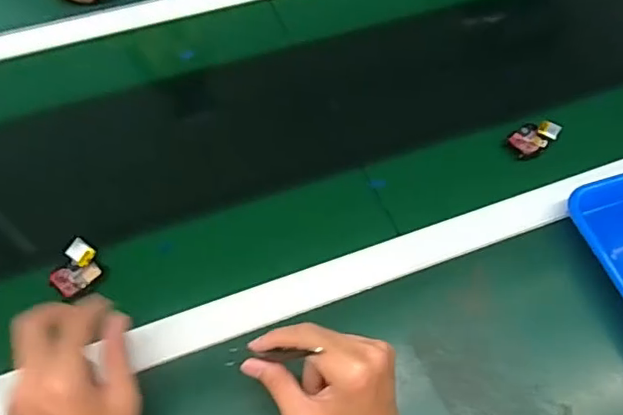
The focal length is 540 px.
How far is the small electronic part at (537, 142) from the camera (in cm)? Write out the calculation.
Edge pixels: (512, 152), (558, 124)
Physical span ~ 6.0 cm
Span in pixels = sqrt((558 - 512)**2 + (152 - 124)**2) = 54 px
Depth = focal length * physical span / span in pixels = 540 * 6.0 / 54 = 60.0 cm
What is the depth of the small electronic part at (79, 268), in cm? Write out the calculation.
Edge pixels: (94, 249), (58, 294)
Physical span ~ 5.4 cm
Span in pixels = sqrt((94 - 58)**2 + (294 - 249)**2) = 58 px
Depth = focal length * physical span / span in pixels = 540 * 5.4 / 58 = 50.3 cm
